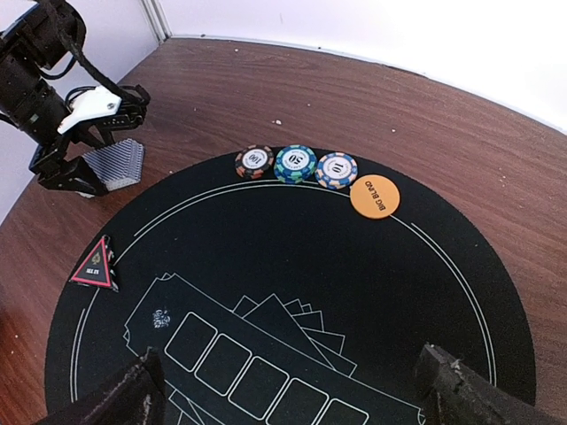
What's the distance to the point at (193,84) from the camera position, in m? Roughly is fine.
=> 0.42
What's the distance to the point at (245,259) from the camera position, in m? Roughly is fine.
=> 0.27
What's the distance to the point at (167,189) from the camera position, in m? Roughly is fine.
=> 0.32
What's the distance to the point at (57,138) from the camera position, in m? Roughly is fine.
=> 0.25
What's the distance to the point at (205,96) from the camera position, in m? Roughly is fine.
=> 0.40
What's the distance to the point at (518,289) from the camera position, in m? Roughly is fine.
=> 0.22
